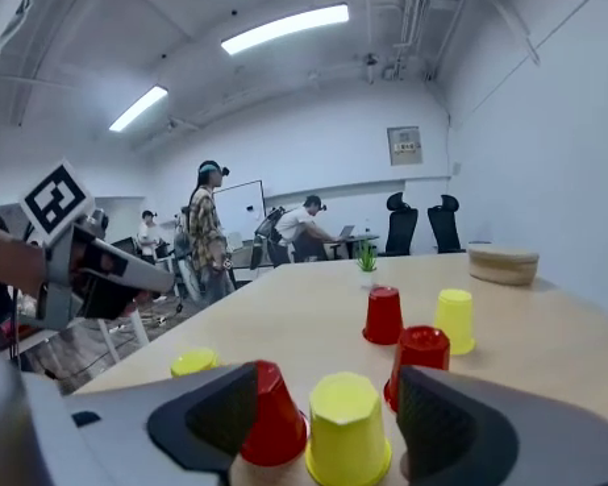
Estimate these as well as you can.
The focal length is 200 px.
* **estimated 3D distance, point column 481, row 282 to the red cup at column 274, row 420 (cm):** 60
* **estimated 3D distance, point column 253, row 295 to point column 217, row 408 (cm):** 56
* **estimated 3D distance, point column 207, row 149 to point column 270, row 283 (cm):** 371
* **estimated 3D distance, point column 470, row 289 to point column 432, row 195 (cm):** 261
